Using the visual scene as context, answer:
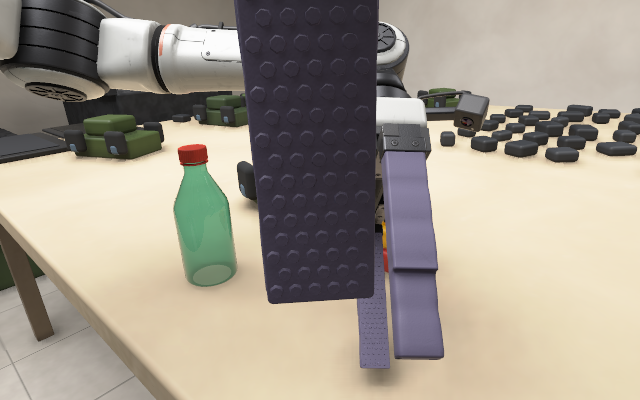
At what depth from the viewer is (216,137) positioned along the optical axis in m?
1.352

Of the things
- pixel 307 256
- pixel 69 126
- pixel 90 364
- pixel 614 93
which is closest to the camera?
pixel 307 256

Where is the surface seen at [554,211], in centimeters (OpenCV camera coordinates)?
(39.4, 1.9, 65.3)

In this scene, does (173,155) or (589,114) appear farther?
(589,114)

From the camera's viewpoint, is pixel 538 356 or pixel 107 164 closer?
pixel 538 356

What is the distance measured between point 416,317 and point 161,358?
277 mm

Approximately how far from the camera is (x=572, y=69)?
2043mm

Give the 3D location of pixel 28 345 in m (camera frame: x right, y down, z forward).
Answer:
(-1.093, 0.546, 1.456)

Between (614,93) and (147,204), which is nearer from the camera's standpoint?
(147,204)

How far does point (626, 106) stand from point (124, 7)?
3029mm

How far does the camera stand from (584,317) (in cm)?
40.1

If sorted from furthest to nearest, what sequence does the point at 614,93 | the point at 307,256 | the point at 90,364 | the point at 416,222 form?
1. the point at 614,93
2. the point at 90,364
3. the point at 416,222
4. the point at 307,256

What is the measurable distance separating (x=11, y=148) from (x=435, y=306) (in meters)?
1.446

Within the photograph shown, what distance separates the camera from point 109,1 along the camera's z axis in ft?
8.296

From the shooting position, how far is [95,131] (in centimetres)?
112.1

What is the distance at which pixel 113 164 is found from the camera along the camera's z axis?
106.1cm

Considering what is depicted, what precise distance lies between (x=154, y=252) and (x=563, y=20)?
2.308m

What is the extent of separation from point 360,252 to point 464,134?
3.972 feet

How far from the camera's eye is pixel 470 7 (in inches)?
89.93

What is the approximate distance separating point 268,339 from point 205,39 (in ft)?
0.973

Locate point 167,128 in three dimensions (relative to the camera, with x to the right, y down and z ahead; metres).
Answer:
(-0.613, -0.288, 1.562)

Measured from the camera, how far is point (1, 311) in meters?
1.663

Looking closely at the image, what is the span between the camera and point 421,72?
260.2 cm
